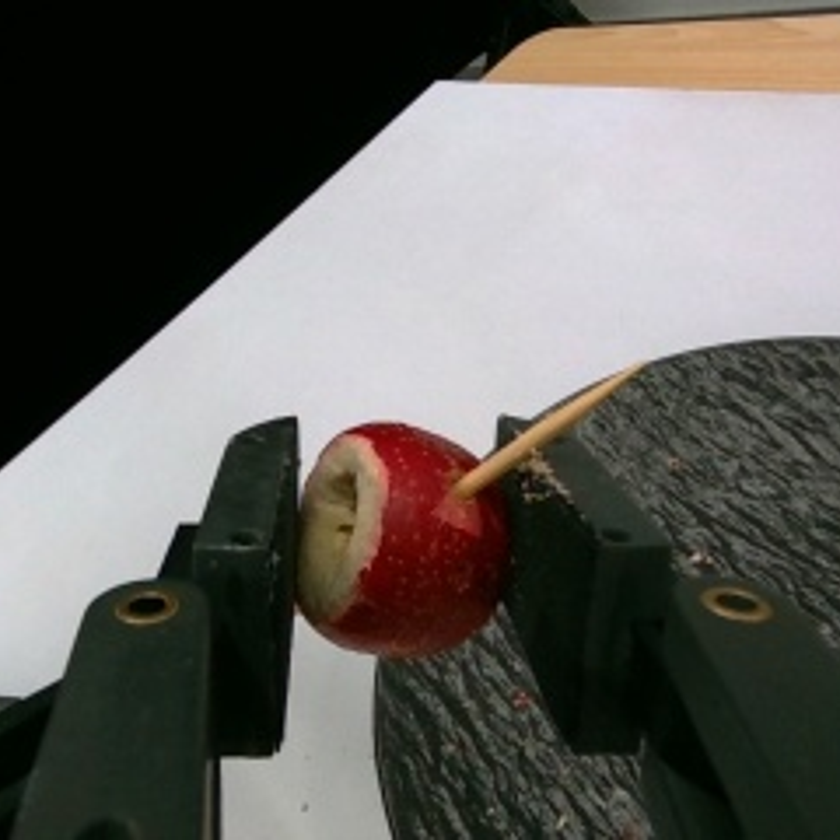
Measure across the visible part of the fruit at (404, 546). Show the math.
Actual size ≈ 2.8 cm
Endpoints: (404, 425), (404, 656)
Apparent size = 656 - 425 = 231 px
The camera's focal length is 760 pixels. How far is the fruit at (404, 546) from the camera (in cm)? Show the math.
Distance = focal length · actual size / apparent size = 760 · 2.8 / 231 = 9.2 cm
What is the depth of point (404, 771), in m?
0.211
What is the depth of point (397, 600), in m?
0.088
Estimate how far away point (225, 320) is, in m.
0.481
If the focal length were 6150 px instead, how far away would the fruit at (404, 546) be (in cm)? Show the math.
Distance = focal length · actual size / apparent size = 6150 · 2.8 / 231 = 74.5 cm
